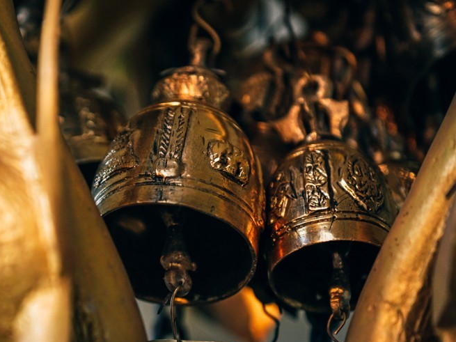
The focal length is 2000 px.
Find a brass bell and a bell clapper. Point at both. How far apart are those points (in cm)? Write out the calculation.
Brass bell: pixel (184, 190), depth: about 55.8 cm
Bell clapper: pixel (175, 270), depth: about 56.1 cm
Offset across the image: about 2.3 cm
Depth offset = 56.1 - 55.8 = 0.3 cm
Straight-line distance = sqrt(offset across the image^2 + depth offset^2) = sqrt(2.3^2 + 0.3^2) = 2.3 cm
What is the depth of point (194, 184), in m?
0.56
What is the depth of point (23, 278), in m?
0.48
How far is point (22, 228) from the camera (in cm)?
47.7
